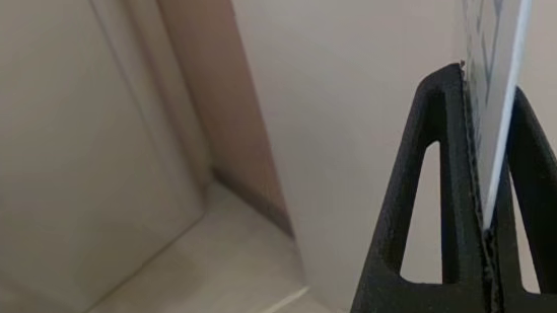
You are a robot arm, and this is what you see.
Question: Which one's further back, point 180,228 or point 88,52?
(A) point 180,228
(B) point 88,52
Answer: A

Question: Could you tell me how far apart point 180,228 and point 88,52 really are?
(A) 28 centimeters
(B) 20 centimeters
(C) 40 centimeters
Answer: C

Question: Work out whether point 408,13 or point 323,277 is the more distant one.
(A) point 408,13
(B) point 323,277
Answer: B

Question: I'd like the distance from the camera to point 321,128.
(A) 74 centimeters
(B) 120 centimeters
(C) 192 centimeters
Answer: A

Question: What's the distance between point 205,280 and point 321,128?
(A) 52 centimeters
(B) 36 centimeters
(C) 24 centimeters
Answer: A

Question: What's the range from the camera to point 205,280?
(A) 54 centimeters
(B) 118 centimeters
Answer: B

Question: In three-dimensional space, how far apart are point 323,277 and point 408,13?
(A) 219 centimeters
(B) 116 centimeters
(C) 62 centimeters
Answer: C

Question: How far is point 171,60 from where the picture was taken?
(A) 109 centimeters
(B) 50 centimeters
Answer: A

